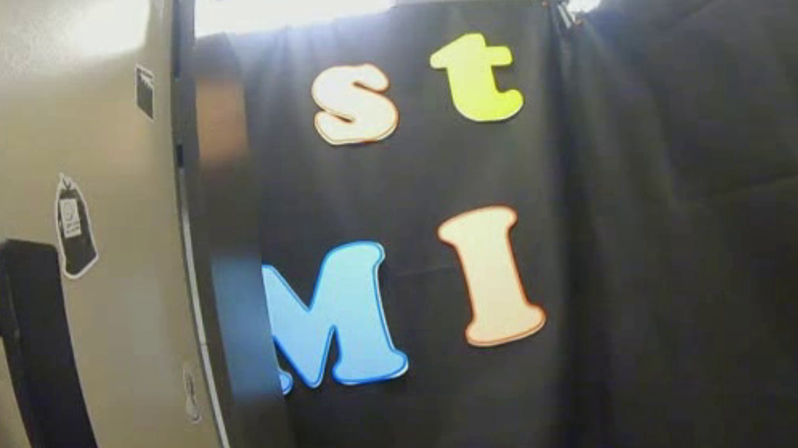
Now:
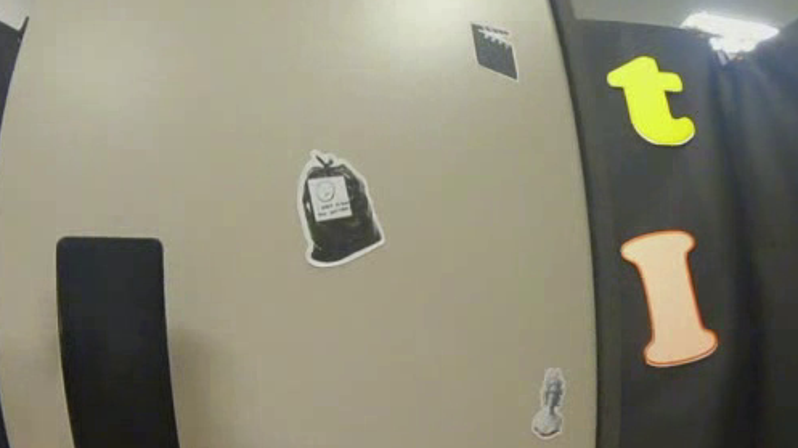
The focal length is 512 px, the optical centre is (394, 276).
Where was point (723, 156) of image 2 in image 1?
[556, 124]
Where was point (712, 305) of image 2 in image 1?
[538, 280]
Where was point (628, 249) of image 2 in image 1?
[445, 230]
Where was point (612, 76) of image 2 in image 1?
[435, 57]
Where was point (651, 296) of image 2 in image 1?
[470, 275]
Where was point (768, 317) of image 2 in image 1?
[607, 287]
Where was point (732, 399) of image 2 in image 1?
[569, 374]
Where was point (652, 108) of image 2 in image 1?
[477, 84]
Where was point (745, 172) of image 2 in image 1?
[581, 138]
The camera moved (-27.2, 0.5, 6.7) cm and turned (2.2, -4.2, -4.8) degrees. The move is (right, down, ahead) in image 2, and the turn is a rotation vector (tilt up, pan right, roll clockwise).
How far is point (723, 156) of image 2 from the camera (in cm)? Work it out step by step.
Match in image 1: (556, 124)
Lens distortion: too large to triangulate
Estimated depth ≈ 92.0 cm
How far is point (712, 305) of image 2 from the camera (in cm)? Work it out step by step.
Match in image 1: (538, 280)
Lens distortion: too large to triangulate
Estimated depth ≈ 85.5 cm
